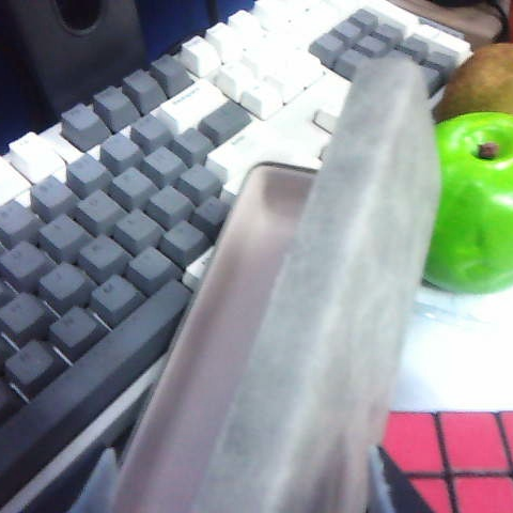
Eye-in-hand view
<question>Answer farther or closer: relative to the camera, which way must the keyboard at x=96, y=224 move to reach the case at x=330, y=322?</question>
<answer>closer</answer>
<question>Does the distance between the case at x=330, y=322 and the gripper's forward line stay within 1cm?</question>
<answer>no</answer>
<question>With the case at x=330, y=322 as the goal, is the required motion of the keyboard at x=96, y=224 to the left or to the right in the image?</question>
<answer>right</answer>
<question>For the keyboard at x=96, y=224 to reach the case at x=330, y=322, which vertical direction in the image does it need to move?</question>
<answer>down</answer>
